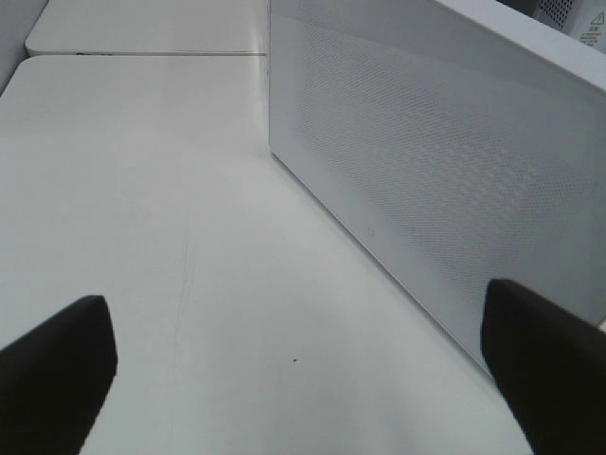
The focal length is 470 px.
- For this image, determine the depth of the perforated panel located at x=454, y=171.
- 31.1 cm
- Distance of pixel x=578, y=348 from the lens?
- 8.6 cm
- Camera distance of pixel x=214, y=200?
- 49.2 cm
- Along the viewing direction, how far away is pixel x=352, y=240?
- 46.6 cm
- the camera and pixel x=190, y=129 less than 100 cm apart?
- yes
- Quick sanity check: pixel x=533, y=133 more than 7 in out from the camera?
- yes
